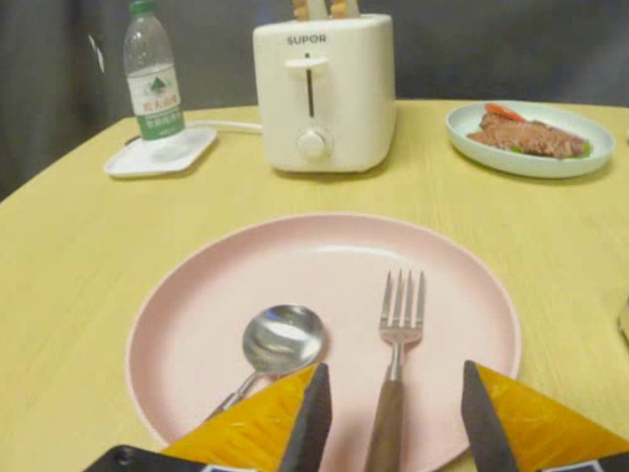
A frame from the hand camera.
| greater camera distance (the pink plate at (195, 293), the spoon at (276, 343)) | the pink plate |
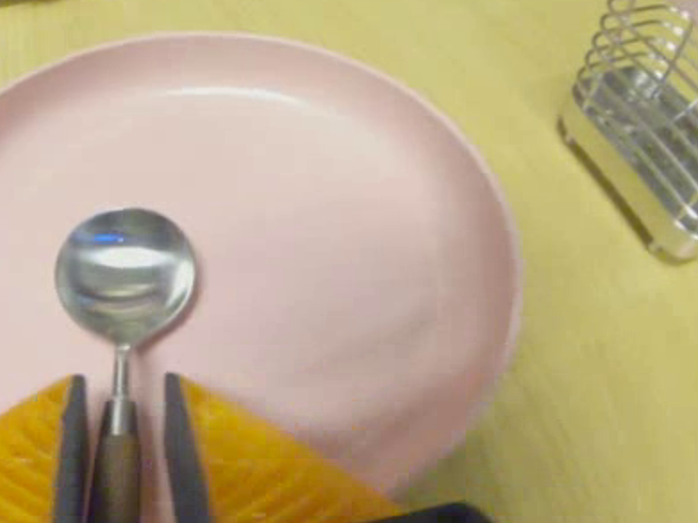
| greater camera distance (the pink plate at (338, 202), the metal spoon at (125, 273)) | the pink plate |
